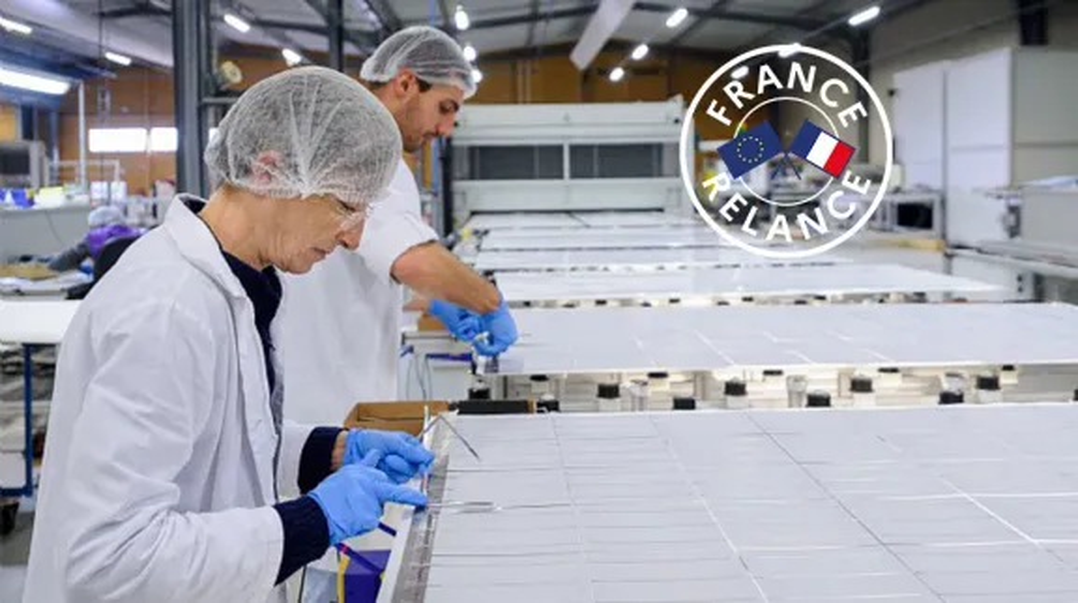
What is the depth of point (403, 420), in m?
2.016
